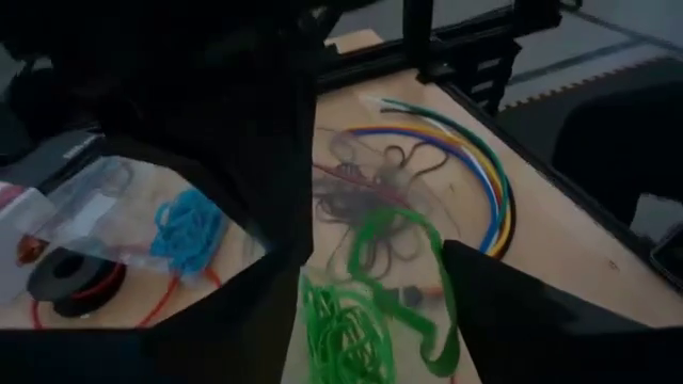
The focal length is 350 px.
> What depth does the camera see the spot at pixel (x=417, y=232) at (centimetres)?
approx. 34.0 cm
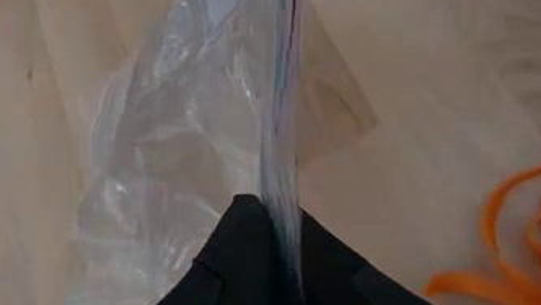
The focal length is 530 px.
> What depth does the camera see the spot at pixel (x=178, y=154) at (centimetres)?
approx. 22.6 cm
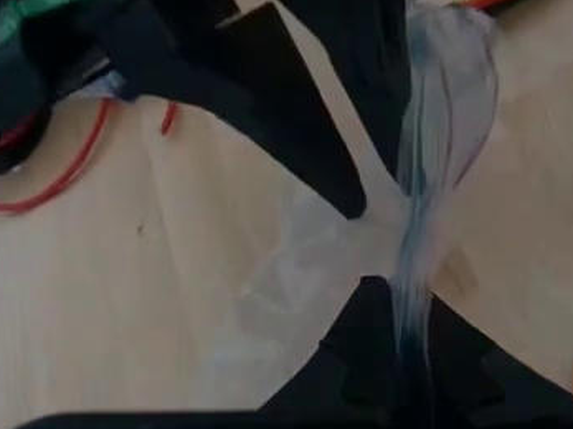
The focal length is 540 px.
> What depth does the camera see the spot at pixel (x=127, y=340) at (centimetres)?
approx. 27.8 cm
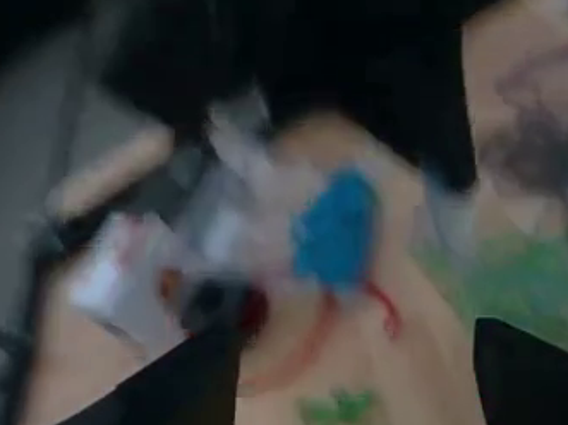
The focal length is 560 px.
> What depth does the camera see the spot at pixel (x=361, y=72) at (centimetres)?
approx. 18.5 cm
